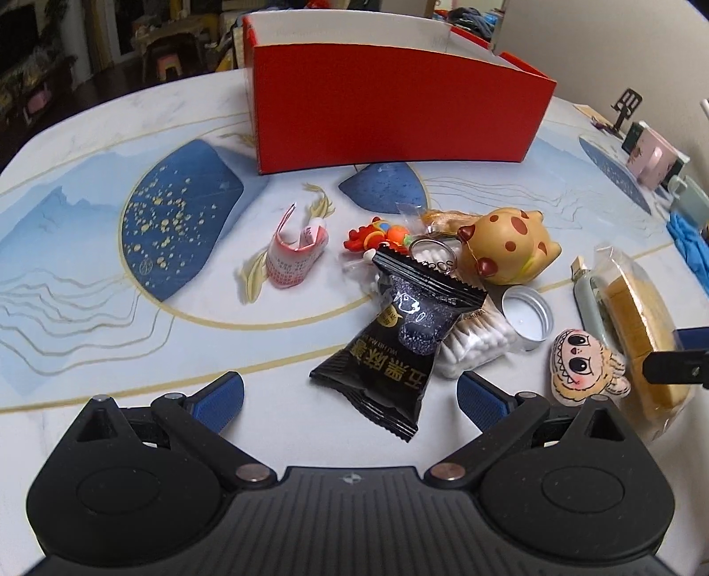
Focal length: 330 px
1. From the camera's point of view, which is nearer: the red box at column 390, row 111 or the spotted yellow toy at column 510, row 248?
the spotted yellow toy
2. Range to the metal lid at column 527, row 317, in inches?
about 7.5 in
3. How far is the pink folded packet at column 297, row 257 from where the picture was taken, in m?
about 0.176 m
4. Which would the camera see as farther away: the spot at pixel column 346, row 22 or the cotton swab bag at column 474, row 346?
the spot at pixel column 346, row 22
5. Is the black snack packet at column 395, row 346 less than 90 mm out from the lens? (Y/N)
N
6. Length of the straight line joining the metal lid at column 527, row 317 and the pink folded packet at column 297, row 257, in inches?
about 5.8 in
